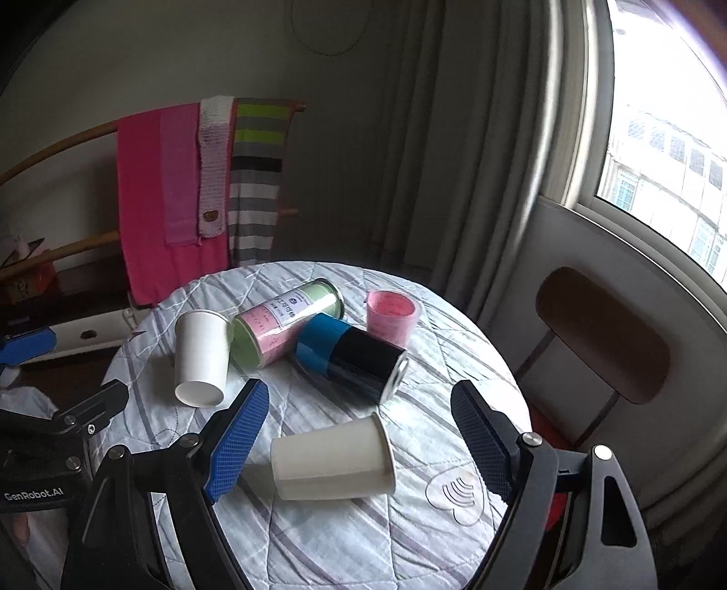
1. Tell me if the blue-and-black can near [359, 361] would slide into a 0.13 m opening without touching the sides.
yep
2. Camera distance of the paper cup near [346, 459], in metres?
about 0.179 m
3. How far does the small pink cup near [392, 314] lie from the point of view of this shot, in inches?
about 13.8 in
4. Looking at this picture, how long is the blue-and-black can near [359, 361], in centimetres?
about 12.1 cm
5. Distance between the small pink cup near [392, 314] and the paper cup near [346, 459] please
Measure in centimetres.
about 20.5 cm
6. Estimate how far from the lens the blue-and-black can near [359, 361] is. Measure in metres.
about 0.280 m
